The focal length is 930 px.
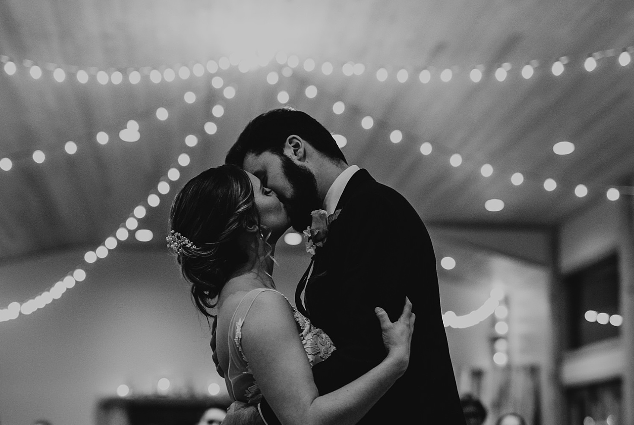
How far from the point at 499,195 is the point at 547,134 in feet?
7.43

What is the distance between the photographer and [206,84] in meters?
6.42

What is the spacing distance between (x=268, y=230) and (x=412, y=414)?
428 millimetres

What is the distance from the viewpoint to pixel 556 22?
5.31 m

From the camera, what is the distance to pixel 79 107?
6.59 metres

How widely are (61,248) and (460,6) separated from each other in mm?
7883

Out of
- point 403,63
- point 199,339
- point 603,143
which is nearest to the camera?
point 403,63

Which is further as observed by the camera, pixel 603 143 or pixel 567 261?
pixel 567 261

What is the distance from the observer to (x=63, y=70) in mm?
5552

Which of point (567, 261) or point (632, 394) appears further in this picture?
point (567, 261)

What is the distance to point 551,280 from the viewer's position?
11265mm

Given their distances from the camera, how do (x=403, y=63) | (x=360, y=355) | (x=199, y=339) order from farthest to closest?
(x=199, y=339) > (x=403, y=63) > (x=360, y=355)

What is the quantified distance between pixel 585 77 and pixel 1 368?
26.8 ft

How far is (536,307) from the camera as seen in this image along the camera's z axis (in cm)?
1157

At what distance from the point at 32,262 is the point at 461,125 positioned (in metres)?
6.67

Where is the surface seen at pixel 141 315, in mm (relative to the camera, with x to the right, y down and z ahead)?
(-2211, 1301, 11713)

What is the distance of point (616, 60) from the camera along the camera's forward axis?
5.88 metres

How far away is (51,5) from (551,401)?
26.5 ft

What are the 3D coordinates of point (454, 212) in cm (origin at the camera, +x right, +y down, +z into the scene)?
(153, 0, 1046)

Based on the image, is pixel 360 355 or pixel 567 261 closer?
pixel 360 355

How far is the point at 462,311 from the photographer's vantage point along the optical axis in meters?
11.8

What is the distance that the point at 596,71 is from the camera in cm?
612

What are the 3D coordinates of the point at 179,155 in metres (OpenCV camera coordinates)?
(-1.16, -0.48, 7.87)
